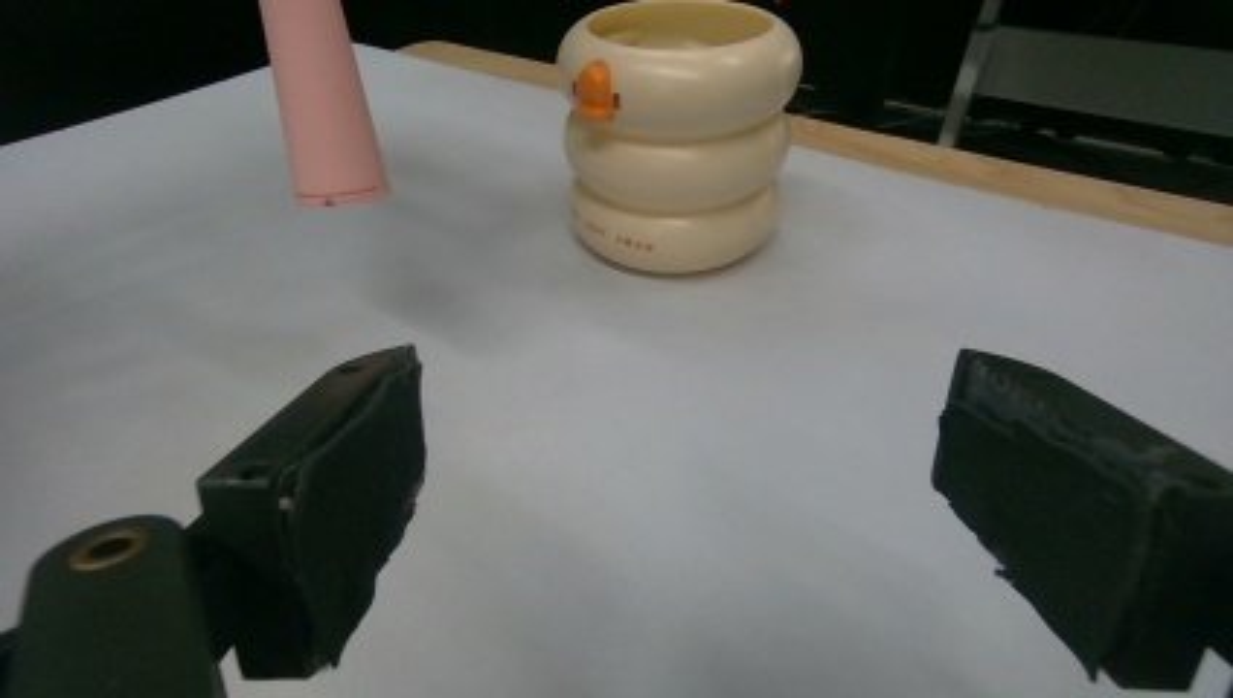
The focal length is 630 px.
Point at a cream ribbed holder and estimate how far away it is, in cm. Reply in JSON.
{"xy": [679, 65], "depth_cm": 23.3}
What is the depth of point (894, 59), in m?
1.511
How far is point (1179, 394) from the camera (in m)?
0.227
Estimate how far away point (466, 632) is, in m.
0.172
